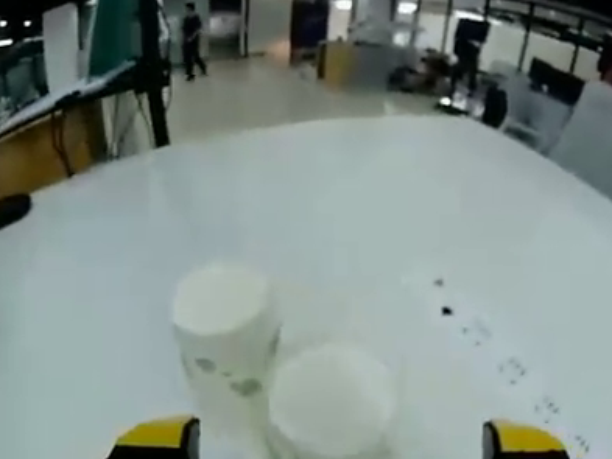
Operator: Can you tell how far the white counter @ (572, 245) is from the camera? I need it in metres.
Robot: 0.343 m
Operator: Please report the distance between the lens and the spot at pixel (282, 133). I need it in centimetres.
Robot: 60.5 cm
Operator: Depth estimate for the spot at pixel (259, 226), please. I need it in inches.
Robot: 13.6 in
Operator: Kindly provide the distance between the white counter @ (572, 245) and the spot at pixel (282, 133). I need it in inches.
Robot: 20.4 in
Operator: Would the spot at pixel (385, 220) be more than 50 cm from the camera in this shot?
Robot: no
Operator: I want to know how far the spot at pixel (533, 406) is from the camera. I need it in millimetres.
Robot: 169 mm
